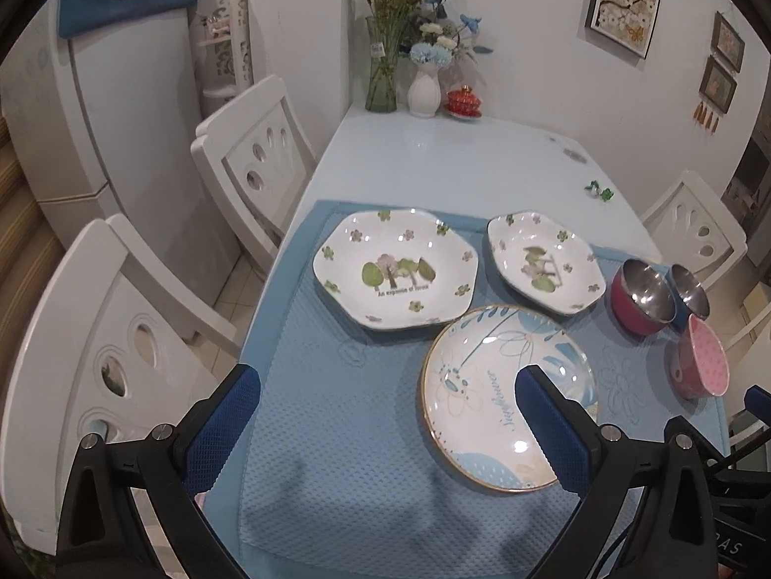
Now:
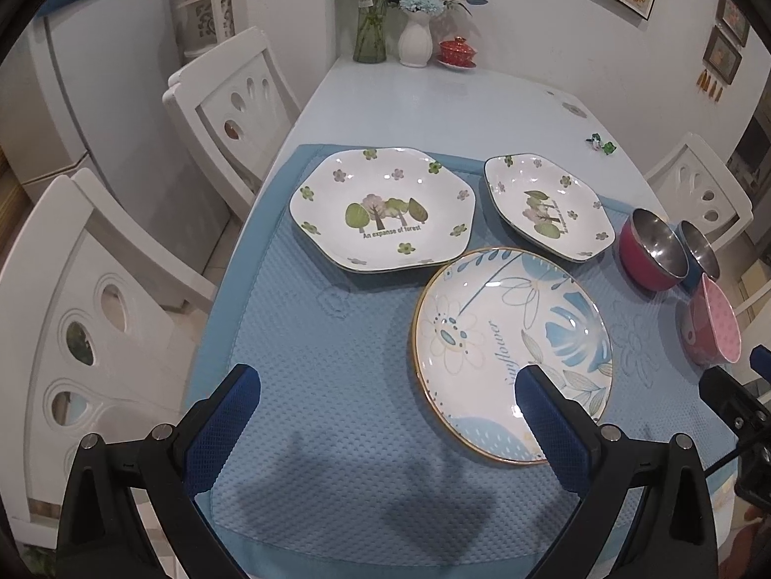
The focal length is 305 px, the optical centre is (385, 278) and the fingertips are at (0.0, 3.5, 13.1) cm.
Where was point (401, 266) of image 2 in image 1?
[412, 325]
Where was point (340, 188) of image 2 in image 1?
[357, 247]
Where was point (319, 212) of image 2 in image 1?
[339, 271]
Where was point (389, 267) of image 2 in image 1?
[401, 325]
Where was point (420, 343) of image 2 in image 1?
[427, 390]
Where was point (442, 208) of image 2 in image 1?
[448, 269]
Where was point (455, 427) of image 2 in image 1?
[456, 461]
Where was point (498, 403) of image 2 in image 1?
[494, 441]
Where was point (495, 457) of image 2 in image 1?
[491, 486]
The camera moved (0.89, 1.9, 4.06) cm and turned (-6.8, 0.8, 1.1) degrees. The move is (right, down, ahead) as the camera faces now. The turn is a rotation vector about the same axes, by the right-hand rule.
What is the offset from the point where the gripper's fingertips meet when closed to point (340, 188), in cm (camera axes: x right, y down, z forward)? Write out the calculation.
In image 1: (357, 247)
Lens distortion: too large to triangulate
Depth: about 33.3 cm
Right of the camera: about -5.1 cm
Down from the camera: about -10.3 cm
From the fingertips = (right, down, depth) - fingertips = (-5.1, -10.3, 33.3) - (0.0, 3.5, 13.1) = (-5.1, -13.8, 20.2) cm
If I closed now, would that point be between the fingertips? no
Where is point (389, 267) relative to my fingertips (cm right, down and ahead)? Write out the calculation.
In image 1: (401, 325)
Lens distortion: small
Corrected for the turn = (401, 325) rotated by (6.8, -0.8, -1.1) degrees = (397, 288)
Shift in y = 288 - 267 = 21 px
Pixels from centre = 288 - 278 = 10 px
Depth = (focal length * move down - pixels from centre * move ahead) / shift = (305 * 1.9 - 10 * 4.06) / 21 = (579.5 - 40.6) / 21 = 538.9 / 21 = 25.7 cm
Right of the camera = (x - centre x) * depth / focal length = (389 - 385) * 25.7 / 305 = 0.3 cm
Down from the camera = (y - centre y) * depth / focal length = (267 - 278) * 25.7 / 305 = -0.9 cm
From the fingertips = (right, down, depth) - fingertips = (0.3, -0.9, 25.7) - (0.0, 3.5, 13.1) = (0.3, -4.4, 12.6) cm
If I closed now, would that point be between the fingertips? no
